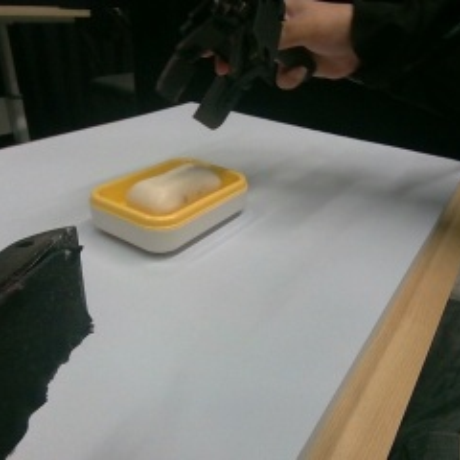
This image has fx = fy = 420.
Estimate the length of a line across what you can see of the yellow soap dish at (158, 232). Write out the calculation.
Physical size: about 13.7 cm
Opposite edges: (100, 229), (245, 178)
Size in the image = sqrt((245 - 100)^2 + (229 - 178)^2) = 154 px
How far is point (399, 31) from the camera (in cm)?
36.9
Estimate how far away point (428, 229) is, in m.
0.40
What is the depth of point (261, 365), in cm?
23.9
